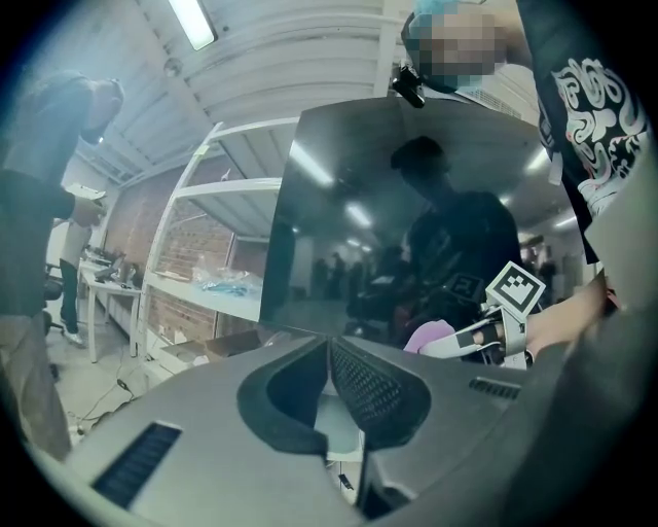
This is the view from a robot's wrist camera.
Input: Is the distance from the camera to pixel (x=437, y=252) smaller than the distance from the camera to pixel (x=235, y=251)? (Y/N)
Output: Y
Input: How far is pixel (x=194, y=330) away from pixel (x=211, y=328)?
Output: Around 0.219 metres, point to point.
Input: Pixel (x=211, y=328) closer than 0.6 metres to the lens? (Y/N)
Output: N
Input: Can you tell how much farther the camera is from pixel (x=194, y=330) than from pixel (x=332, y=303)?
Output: Estimated 0.772 metres.
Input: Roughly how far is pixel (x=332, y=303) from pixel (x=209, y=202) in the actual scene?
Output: Looks like 0.852 metres.
